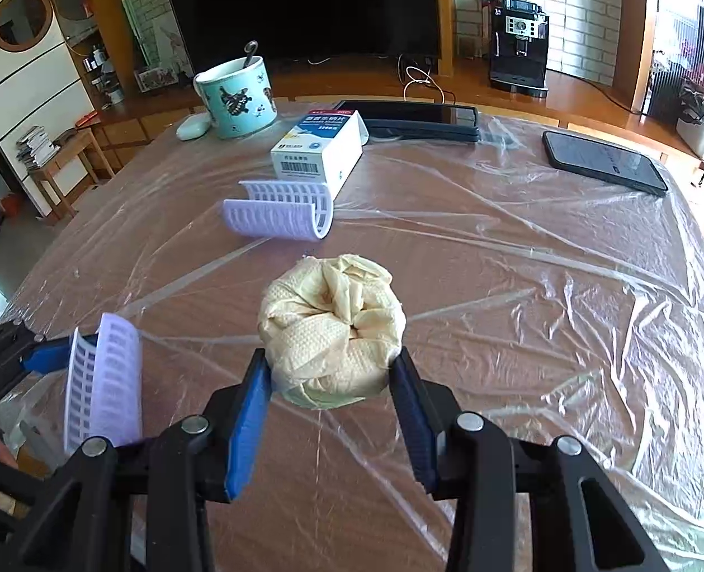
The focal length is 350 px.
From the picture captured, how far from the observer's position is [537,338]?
172 millimetres

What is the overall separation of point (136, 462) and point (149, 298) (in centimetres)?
19.1

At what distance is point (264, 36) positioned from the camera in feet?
3.954

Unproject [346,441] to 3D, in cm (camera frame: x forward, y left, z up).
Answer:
(15.4, 0.2, -7.5)

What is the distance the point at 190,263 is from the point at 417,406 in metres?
0.214

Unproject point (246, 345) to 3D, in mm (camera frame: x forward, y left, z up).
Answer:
(193, 61, -35)

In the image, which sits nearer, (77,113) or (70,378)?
(70,378)

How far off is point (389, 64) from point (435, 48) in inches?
9.71

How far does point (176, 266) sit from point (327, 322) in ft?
0.594

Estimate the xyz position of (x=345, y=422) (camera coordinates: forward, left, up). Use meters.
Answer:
(0.160, 0.002, -0.067)

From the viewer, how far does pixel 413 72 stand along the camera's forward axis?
1.118 meters

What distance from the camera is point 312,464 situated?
0.487 feet

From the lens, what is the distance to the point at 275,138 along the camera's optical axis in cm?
34.4

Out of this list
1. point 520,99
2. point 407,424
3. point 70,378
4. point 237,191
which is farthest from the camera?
point 520,99

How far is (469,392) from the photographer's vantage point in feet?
0.528

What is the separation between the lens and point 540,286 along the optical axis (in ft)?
0.633

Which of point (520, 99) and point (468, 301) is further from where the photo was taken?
point (520, 99)

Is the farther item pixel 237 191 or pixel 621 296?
pixel 237 191

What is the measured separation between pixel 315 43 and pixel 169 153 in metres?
1.200

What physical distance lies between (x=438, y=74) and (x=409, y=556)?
1.441 meters

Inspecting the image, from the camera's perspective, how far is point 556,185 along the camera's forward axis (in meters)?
0.249

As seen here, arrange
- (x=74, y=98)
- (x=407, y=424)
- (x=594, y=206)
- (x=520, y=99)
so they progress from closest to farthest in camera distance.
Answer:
(x=407, y=424) < (x=594, y=206) < (x=520, y=99) < (x=74, y=98)

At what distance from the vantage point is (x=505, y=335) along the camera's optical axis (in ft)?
0.581
